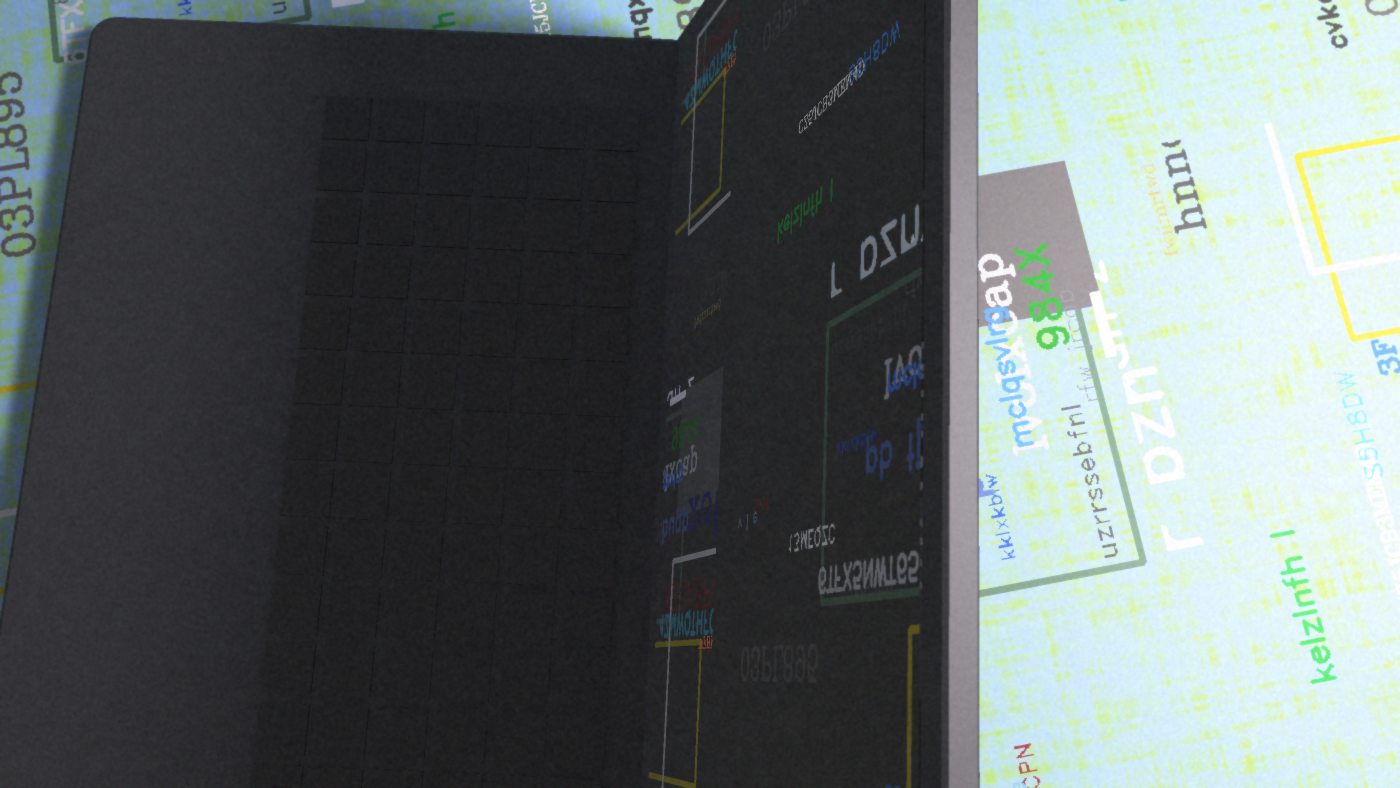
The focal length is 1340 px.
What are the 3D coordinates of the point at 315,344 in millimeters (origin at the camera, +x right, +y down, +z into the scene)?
(-130, -17, 453)

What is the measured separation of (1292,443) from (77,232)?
42.5cm

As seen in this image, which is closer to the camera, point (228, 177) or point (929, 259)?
point (929, 259)

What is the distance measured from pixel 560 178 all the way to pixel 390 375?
90mm

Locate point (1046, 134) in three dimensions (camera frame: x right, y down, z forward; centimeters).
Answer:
(12.5, -9.4, 48.3)

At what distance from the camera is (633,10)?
49.4 centimetres

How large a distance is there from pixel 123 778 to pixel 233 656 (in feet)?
0.16

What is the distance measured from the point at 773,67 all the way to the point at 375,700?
23.3cm

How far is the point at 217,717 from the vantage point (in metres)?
0.43

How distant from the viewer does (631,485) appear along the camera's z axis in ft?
1.46

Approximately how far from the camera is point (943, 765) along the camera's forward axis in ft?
0.81

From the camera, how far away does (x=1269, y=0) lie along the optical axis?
495 millimetres

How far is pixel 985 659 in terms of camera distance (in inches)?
17.45

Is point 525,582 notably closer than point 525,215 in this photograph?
Yes

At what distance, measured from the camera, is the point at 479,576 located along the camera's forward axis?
0.44 metres

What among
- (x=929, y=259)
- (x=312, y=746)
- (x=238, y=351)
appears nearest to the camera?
(x=929, y=259)

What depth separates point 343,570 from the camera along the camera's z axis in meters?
0.44
